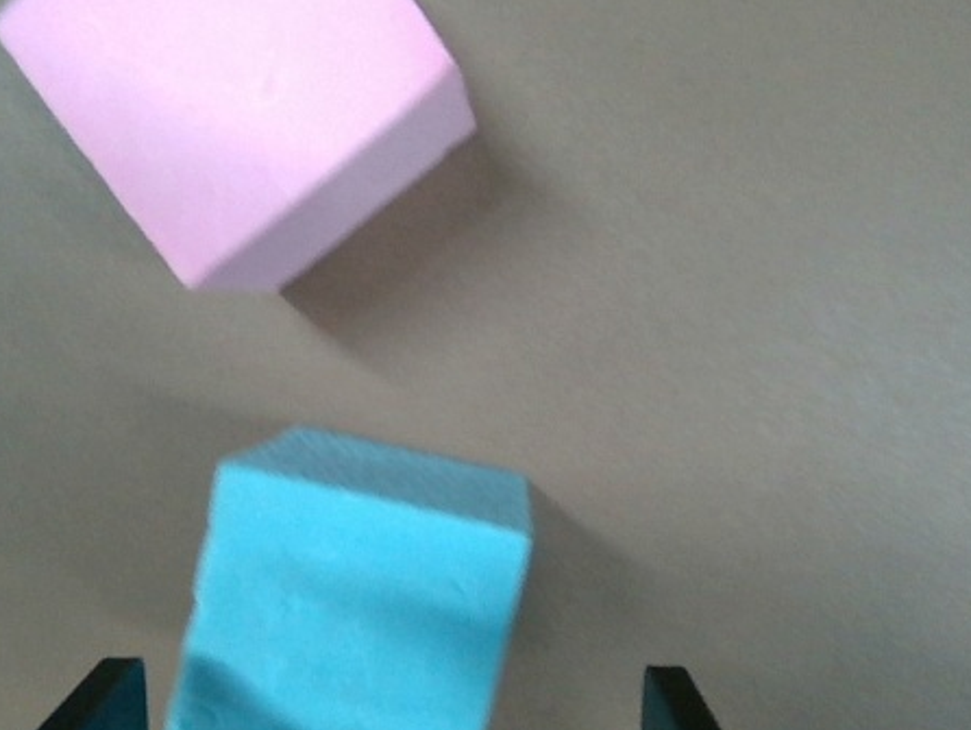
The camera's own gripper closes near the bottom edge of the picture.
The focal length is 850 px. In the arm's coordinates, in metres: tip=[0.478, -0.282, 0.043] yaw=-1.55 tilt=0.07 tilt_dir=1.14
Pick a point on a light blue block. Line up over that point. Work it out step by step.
Light blue block: pixel (349, 624)
Where the gripper would land: (395, 707)
Gap right in the picture ~ -0.008 m
Gap up in the picture ~ 0.019 m
Picture right, in the arm's axes = (cos(yaw), sin(yaw)) = (cos(-1.55), sin(-1.55)) = (0.021, -1.000)
Picture up, in the arm's axes = (-sin(yaw), cos(yaw)) = (1.000, 0.021)
Move = gap right * picture right + gap up * picture up = -0.008 * (0.021, -1.000) + 0.019 * (1.000, 0.021) = (0.019, 0.008) m
Goal = tip + move = (0.478, -0.282) + (0.019, 0.008) = (0.497, -0.274) m
Distance to move = sqrt(0.019**2 + 0.008**2) = 0.021 m
Lined up already (within 0.02 m)? 0.021 >= 0.02, so no
